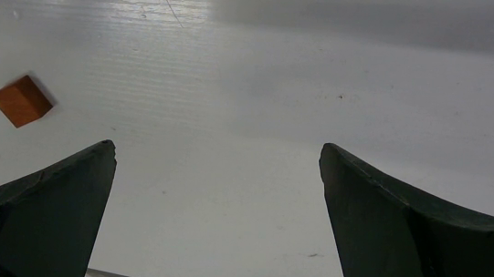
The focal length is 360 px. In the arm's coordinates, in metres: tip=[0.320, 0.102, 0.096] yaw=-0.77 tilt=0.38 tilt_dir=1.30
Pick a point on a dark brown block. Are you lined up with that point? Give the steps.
Dark brown block: at (19, 100)
Going straight down, the gripper lands at: (248, 65)
Offset right in the image: about -0.160 m
Offset up in the image: about -0.034 m
Image right, in the arm's axes = (cos(yaw), sin(yaw)) = (cos(-0.77), sin(-0.77)) = (0.718, -0.696)
Image up, in the arm's axes = (-sin(yaw), cos(yaw)) = (0.696, 0.718)
Move = offset right * image right + offset up * image up = -0.160 * (0.718, -0.696) + (-0.034) * (0.696, 0.718) = (-0.139, 0.087) m
Target = tip + move = (0.320, 0.102) + (-0.139, 0.087) = (0.181, 0.189) m
Distance to move = sqrt((-0.139)^2 + 0.087^2) = 0.164 m
Lined up (within 0.02 m)? 0.164 >= 0.02, so no
